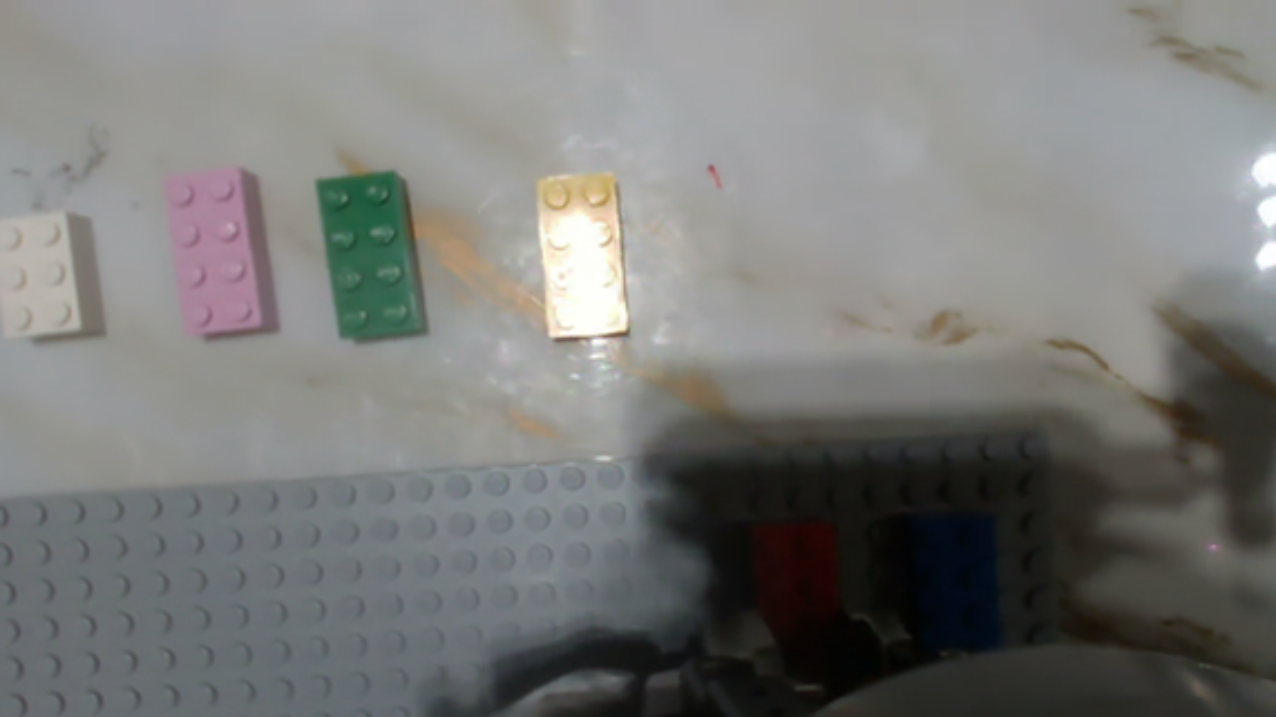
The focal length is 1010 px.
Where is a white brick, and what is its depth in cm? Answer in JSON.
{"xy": [45, 273], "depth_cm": 20.3}
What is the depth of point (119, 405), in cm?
21.3
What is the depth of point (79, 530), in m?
0.21
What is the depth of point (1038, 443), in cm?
21.1
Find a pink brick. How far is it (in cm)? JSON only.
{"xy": [213, 249], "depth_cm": 20.4}
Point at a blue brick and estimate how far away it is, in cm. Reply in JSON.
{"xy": [948, 575], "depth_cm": 20.4}
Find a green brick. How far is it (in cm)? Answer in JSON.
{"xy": [369, 253], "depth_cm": 20.4}
